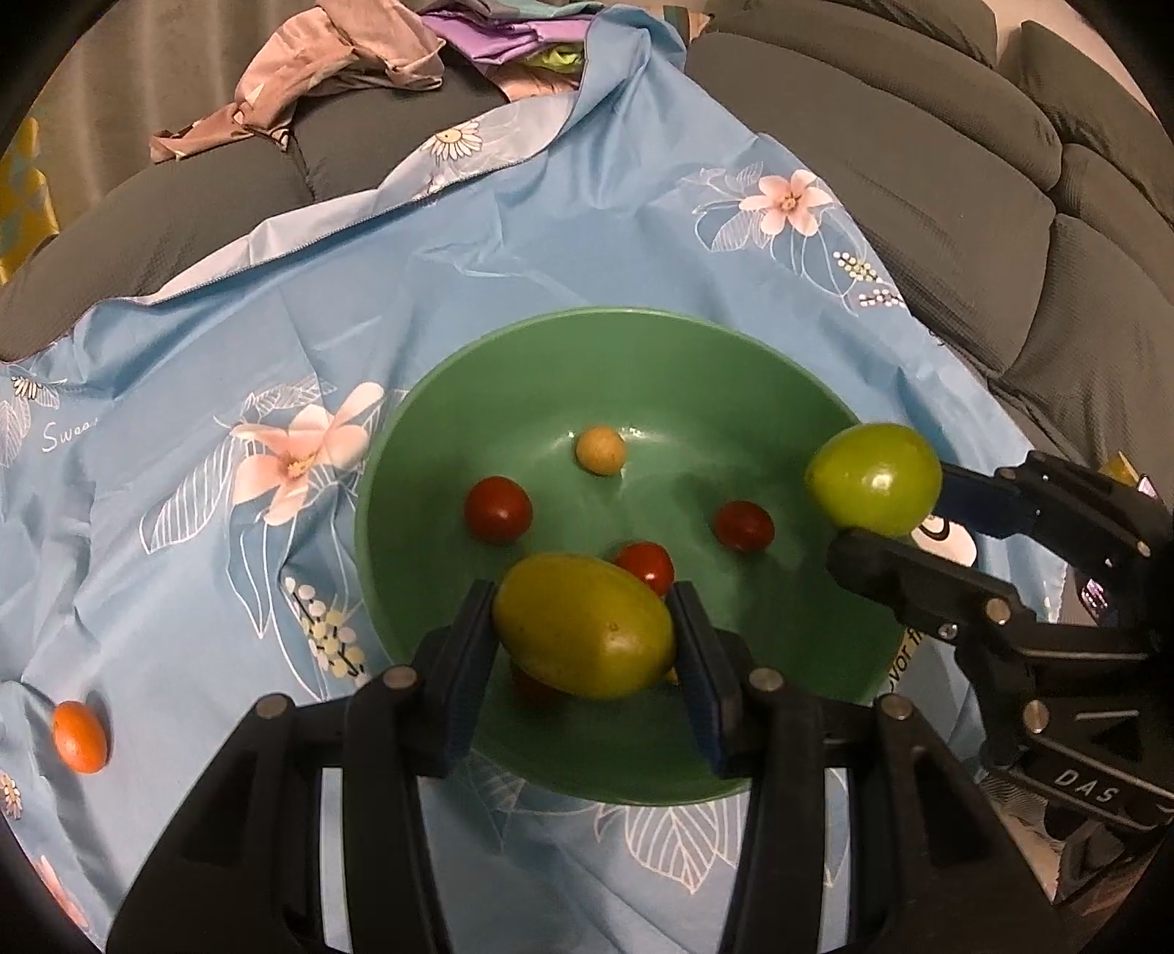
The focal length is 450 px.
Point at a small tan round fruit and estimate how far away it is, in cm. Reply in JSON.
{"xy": [601, 452], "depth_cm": 23.4}
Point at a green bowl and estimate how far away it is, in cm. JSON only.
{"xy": [719, 419], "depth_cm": 23.5}
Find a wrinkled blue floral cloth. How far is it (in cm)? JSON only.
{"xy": [210, 468], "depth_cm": 19.0}
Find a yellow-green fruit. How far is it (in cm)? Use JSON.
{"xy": [577, 624], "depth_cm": 9.3}
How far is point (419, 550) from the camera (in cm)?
17.1
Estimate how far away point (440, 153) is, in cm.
37.7
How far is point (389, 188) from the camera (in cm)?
36.2
